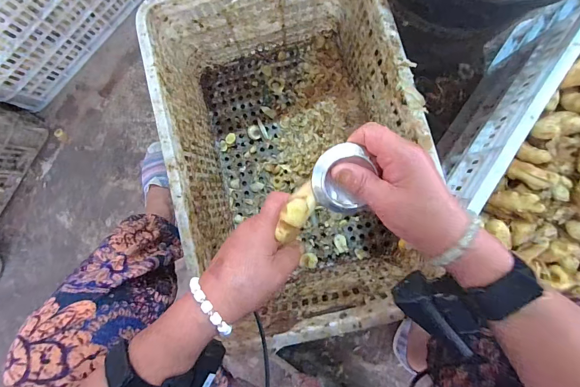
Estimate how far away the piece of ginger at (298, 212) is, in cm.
28.7
